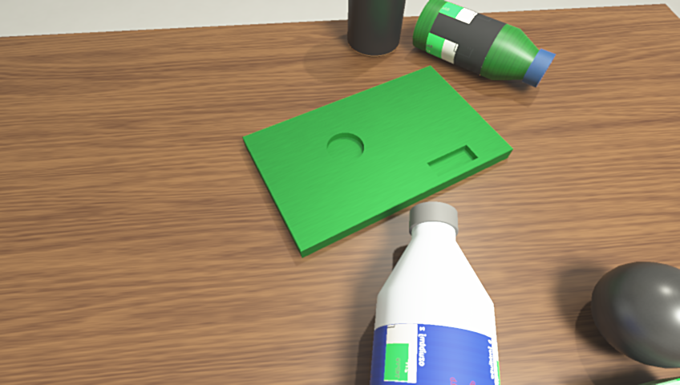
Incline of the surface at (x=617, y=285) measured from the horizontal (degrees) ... 64
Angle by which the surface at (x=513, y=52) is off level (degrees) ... 49
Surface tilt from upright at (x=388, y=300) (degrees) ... 31
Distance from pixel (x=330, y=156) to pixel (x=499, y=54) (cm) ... 17.0
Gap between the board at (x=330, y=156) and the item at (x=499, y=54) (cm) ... 1.6
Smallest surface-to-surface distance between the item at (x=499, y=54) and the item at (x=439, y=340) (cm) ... 16.3
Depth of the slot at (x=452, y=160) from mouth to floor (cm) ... 0.6
